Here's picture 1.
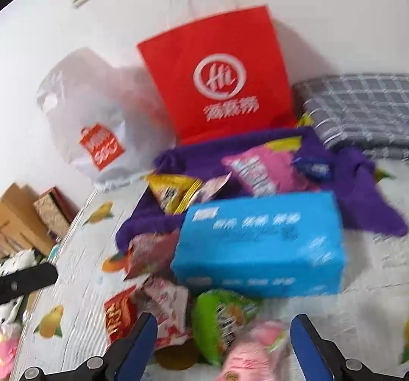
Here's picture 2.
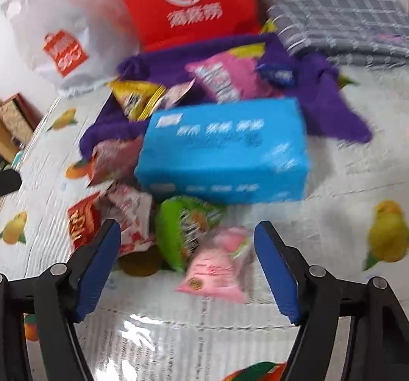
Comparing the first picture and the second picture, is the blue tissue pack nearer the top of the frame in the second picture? Yes.
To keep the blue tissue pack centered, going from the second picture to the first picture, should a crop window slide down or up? Down.
